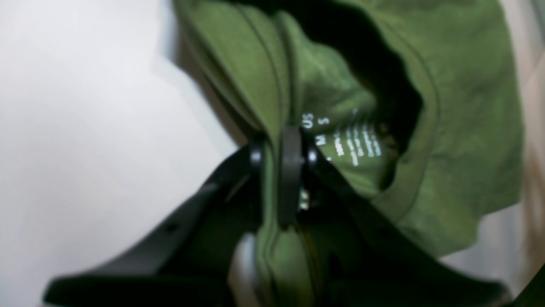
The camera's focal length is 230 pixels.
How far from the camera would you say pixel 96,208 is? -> Roughly 3.5 inches.
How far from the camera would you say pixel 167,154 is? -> Roughly 3.9 inches.
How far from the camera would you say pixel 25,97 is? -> Roughly 3.2 inches.
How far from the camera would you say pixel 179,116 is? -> Roughly 4.0 inches.
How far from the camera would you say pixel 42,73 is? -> Roughly 3.3 inches.
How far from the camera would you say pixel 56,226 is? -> Roughly 3.3 inches.
